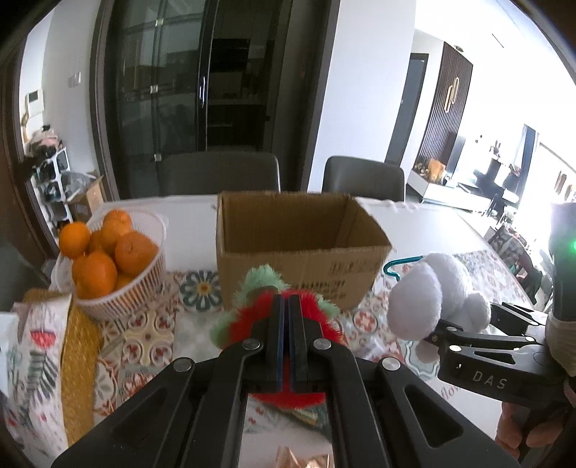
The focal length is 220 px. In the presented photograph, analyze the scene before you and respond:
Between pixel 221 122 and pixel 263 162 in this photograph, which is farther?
pixel 221 122

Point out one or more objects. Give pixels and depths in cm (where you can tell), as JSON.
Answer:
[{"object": "box", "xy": [298, 248]}, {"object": "red plush", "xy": [253, 312], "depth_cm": 12.0}]

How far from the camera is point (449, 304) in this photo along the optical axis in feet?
0.392

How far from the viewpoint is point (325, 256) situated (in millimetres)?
262

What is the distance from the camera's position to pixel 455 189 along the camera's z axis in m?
2.282

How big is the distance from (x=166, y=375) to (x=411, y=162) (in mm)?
3217

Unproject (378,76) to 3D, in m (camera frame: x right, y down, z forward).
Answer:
(0.628, -1.134, 1.074)

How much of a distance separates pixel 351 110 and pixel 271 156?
1.005m

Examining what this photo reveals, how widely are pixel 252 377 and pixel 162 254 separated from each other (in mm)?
358

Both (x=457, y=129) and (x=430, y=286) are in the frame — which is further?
(x=457, y=129)

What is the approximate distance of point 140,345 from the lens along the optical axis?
0.269 m

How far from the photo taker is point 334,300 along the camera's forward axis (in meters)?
0.339

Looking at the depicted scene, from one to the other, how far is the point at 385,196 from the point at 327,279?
25.06 inches

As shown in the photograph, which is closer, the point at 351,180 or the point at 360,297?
the point at 360,297

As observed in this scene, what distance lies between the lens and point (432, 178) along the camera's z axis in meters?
2.247

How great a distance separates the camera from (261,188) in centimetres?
65.1

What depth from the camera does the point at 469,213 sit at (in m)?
2.611

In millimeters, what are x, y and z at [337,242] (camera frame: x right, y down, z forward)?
(107, -4, 445)
